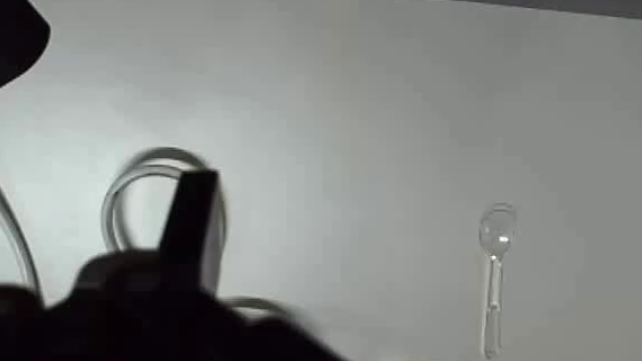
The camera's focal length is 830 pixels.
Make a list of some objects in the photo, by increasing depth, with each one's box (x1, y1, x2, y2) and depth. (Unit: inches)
- white cable: [99, 148, 227, 253], 23.6 in
- clear plastic spoon: [478, 204, 517, 359], 24.2 in

